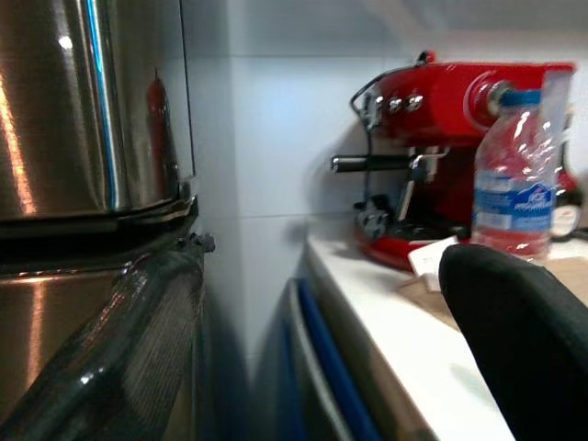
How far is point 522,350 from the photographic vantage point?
0.226ft

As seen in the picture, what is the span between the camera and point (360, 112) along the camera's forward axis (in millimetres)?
565

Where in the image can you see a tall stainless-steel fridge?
(91, 184)

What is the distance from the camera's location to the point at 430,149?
536 mm

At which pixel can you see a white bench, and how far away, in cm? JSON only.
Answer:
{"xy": [413, 367], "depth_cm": 29.6}

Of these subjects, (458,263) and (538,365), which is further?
(458,263)

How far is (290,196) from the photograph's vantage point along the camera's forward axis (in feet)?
2.322

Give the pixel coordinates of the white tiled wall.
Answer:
(276, 139)

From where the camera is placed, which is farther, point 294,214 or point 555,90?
point 294,214

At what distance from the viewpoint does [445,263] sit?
0.329 feet

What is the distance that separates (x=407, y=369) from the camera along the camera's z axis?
0.294m

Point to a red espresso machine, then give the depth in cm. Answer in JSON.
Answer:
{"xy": [441, 156], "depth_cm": 56.1}

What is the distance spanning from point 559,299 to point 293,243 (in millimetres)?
663

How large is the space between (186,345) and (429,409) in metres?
0.222

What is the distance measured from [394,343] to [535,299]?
0.939ft

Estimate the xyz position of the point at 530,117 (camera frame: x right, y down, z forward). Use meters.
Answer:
(0.197, -0.088, 0.311)

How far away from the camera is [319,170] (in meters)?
0.706

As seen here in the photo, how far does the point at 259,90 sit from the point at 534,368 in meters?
0.663

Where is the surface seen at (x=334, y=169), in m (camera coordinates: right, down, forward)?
(0.058, -0.080, 0.572)

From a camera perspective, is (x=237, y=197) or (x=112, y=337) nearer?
(x=112, y=337)

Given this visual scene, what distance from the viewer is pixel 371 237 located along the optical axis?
1.800ft
